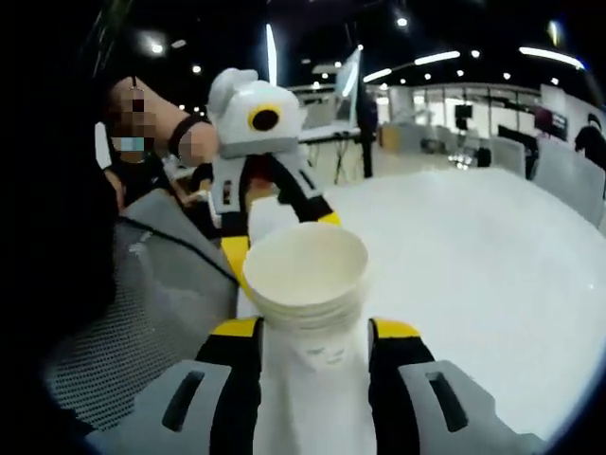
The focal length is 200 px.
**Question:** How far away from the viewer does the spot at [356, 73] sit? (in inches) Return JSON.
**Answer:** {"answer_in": 15.7}

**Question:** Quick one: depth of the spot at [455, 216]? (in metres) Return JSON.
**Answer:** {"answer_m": 0.340}

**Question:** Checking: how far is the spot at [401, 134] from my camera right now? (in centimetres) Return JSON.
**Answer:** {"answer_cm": 415.0}

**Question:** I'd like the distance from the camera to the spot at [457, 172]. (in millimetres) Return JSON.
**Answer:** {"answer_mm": 604}

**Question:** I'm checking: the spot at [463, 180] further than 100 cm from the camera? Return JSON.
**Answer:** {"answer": false}

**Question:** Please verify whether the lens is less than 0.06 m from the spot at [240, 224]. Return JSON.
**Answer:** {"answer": false}

